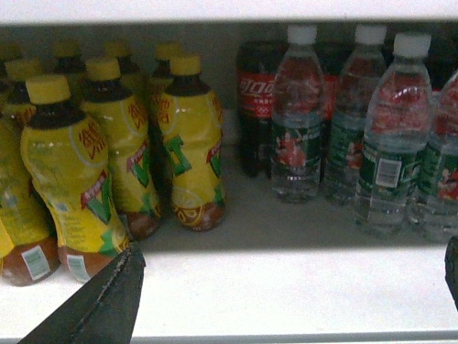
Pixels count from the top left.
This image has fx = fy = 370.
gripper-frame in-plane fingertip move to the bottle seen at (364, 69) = right: 4.3 inches; down: 1.2 inches
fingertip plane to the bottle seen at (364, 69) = 13.3 inches
